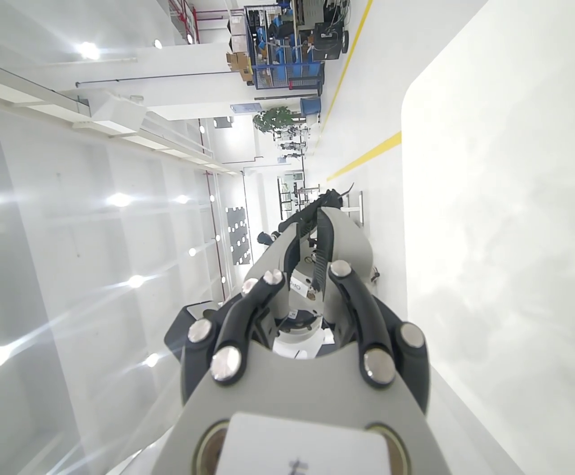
Which object has the greater depth, point 93,96 or point 448,272?
point 93,96
Quick one: point 499,244 or point 138,60, which is farther out from the camera?
point 138,60
Does point 388,44 fall at a range of less than 0.8 meters from the camera?
no
whats closer to the camera point 103,375 or point 201,180
point 103,375
Point 138,60 is how far from point 93,96?
approx. 1.28 meters
How far would I have to move to get from point 201,180 to point 499,244 in a straight line?
approx. 8.17 meters
